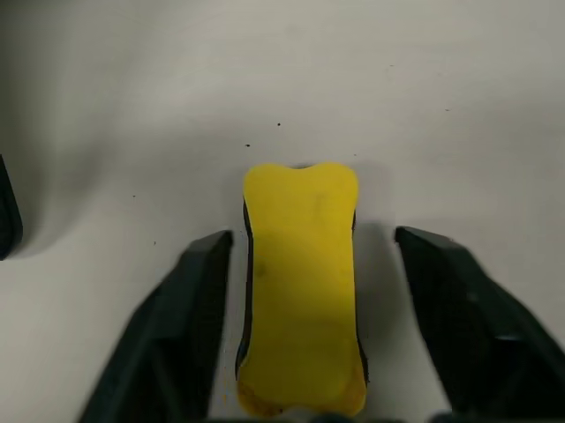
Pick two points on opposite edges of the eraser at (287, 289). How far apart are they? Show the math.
Physical size: about 2.8 cm
Edge pixels: (247, 289), (355, 289)
Size in pixels = 355 - 247 = 108 px
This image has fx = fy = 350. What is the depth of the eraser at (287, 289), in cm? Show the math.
Distance from the camera = focal length * physical size / size in pixels = 350 * 2.8 / 108 = 9.1 cm
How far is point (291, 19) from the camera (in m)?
0.14
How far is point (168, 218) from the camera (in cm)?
11.8
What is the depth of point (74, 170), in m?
0.12
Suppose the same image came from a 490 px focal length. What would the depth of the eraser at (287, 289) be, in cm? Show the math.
Distance from the camera = focal length * physical size / size in pixels = 490 * 2.8 / 108 = 12.7 cm
